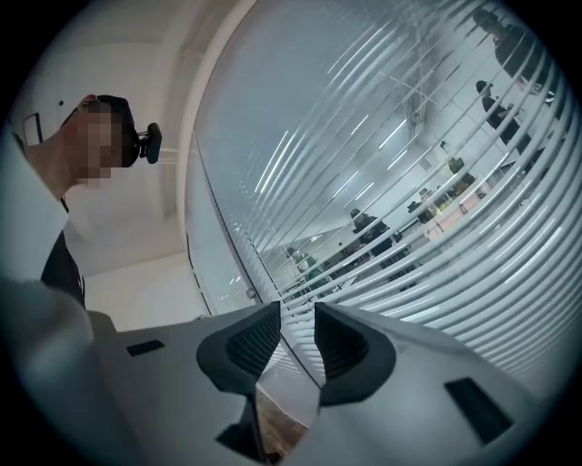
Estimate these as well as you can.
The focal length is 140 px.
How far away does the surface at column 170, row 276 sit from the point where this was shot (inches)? 57.8 inches
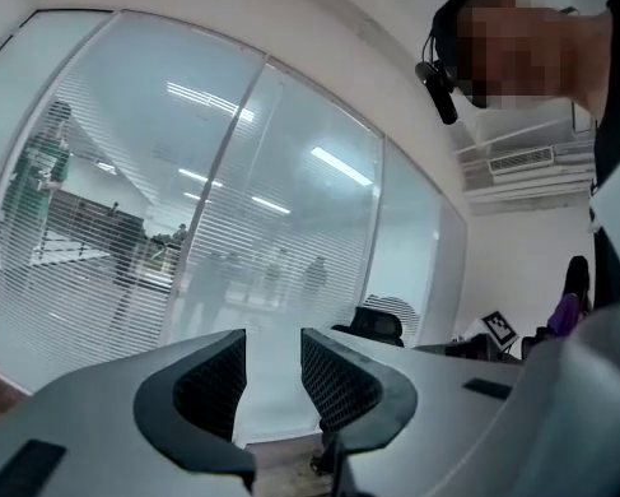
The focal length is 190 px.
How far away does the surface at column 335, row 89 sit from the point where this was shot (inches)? 38.5 inches
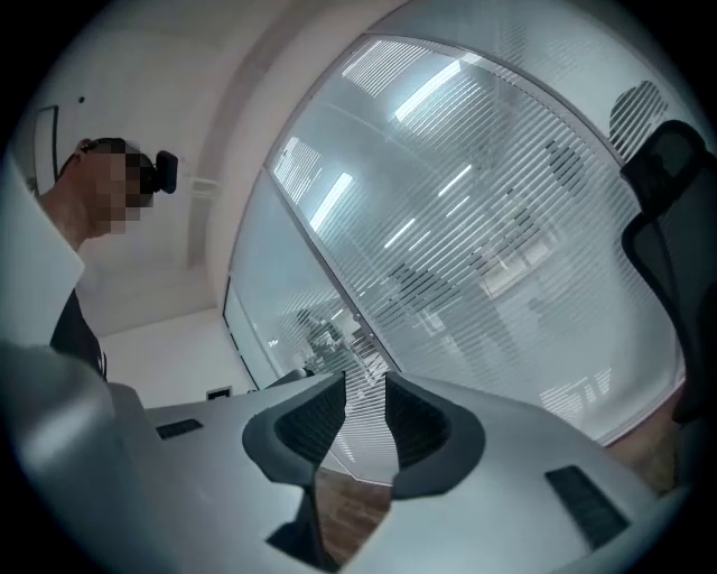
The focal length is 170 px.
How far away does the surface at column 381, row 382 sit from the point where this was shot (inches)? 24.0 inches
